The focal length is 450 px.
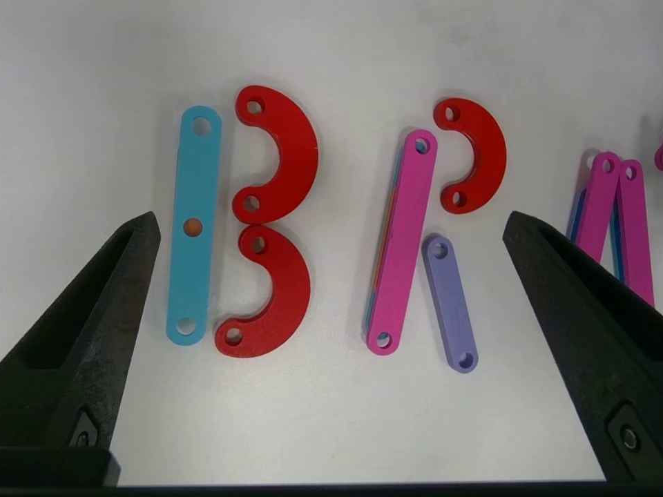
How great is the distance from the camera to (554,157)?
0.986 feet

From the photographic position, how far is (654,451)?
0.250ft

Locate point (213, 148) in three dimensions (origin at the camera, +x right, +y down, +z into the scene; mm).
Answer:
(-59, -50, 218)

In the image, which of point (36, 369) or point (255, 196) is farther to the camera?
point (255, 196)

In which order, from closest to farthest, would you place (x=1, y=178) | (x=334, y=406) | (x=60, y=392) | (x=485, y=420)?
(x=60, y=392) < (x=1, y=178) < (x=334, y=406) < (x=485, y=420)

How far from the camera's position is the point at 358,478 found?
0.885ft

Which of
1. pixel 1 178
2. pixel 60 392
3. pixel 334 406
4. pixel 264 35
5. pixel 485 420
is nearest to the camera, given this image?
pixel 60 392

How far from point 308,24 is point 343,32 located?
0.067 feet

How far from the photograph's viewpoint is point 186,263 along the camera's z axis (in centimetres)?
21.8

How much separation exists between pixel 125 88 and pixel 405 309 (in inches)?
7.56

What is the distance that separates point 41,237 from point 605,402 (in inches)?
9.08

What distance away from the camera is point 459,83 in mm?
274

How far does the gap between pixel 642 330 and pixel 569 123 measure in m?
0.255

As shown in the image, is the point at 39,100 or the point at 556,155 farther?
the point at 556,155

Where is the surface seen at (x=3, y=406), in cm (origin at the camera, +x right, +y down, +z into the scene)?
(-5.0, 2.4, 6.4)

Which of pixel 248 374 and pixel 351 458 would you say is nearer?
pixel 248 374

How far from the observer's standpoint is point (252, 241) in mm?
239

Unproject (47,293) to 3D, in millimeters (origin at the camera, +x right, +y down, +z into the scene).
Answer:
(-141, 22, 210)

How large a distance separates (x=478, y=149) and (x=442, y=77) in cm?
4.8

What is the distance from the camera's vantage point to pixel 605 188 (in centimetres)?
30.0

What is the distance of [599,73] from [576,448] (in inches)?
10.14

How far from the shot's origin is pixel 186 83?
0.224 meters

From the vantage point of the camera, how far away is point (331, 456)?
26.4 cm
